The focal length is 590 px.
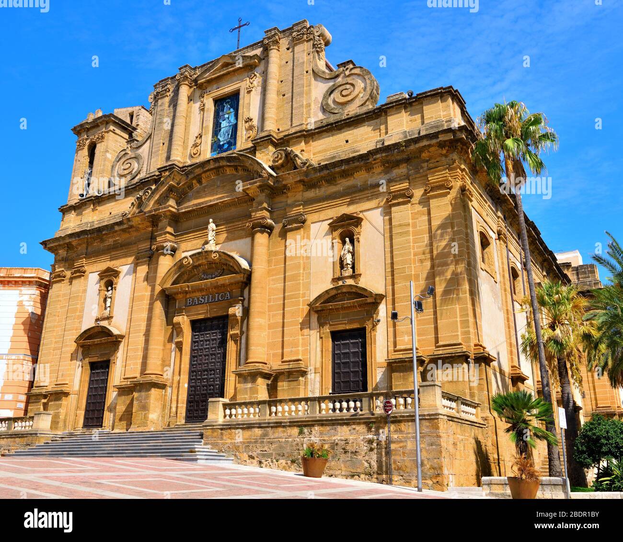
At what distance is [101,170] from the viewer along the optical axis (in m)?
31.9

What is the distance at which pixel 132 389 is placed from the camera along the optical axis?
81.8 feet

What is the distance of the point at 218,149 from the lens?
28.1 meters

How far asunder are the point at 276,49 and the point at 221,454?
18.6 meters

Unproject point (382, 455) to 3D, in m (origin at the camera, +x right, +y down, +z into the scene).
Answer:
(1.84, 4.82, 15.34)

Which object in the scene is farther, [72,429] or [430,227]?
[72,429]

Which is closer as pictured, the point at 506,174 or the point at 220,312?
the point at 506,174

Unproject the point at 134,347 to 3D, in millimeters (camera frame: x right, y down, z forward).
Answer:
(-7689, 3340, 25547)

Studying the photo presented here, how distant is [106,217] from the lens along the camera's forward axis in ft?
98.8

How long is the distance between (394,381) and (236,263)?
27.2 ft

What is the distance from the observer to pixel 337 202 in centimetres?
2280

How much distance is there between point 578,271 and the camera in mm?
41969

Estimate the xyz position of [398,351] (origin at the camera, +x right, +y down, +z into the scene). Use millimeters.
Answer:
(2855, 2651, 19312)

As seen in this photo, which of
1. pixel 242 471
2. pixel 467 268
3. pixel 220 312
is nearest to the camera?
pixel 242 471

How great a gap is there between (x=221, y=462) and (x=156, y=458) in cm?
220

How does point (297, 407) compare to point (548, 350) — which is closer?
point (297, 407)

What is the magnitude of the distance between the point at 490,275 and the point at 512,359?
339 cm

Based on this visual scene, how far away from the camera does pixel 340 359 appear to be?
20828 mm

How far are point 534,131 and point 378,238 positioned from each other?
6393 mm

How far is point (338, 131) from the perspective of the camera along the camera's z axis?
79.3ft

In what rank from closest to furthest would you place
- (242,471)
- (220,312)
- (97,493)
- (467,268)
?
(97,493), (242,471), (467,268), (220,312)

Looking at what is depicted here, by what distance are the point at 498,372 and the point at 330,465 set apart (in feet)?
25.0

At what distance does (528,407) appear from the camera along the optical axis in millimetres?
15750
